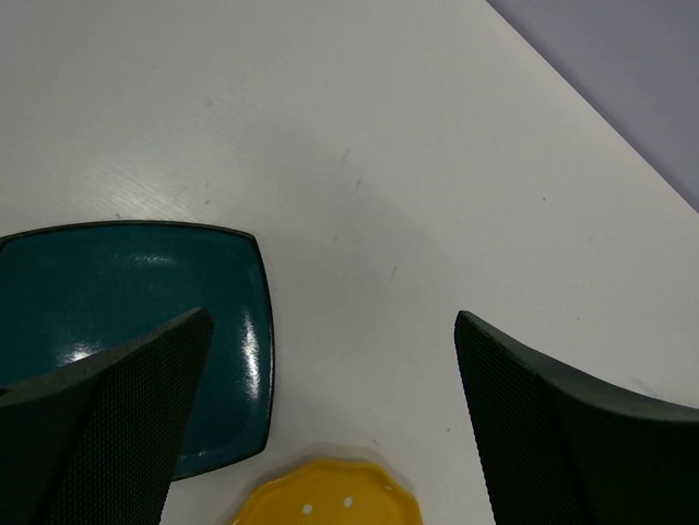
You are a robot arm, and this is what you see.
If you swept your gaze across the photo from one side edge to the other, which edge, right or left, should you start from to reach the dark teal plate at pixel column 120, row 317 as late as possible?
right
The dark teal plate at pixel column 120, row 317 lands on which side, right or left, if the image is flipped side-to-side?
right
